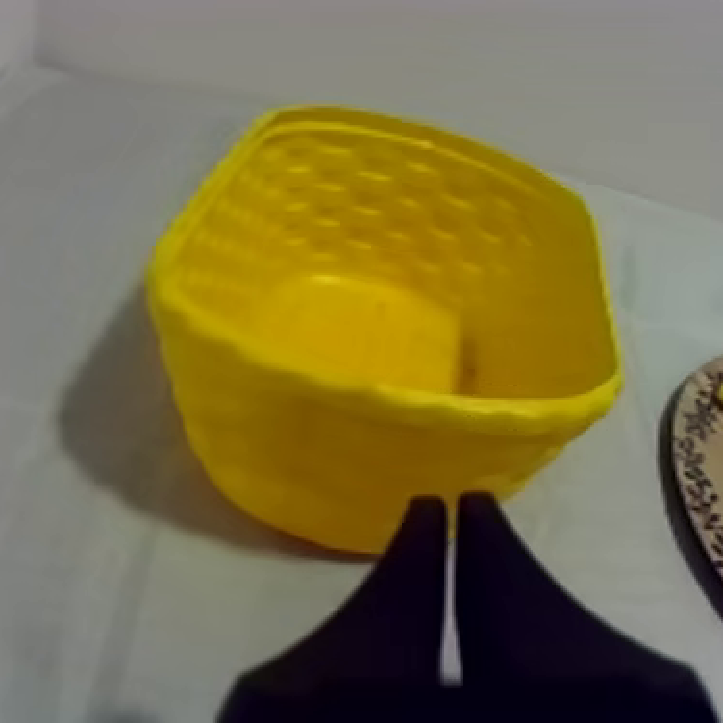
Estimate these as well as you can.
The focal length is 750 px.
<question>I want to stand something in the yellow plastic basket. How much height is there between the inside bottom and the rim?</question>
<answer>around 11 cm</answer>
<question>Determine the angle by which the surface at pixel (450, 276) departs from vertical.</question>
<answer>around 13°</answer>
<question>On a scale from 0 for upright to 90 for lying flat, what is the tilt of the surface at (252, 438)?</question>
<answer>around 9°</answer>
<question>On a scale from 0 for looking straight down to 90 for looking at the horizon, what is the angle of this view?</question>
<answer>around 49°</answer>
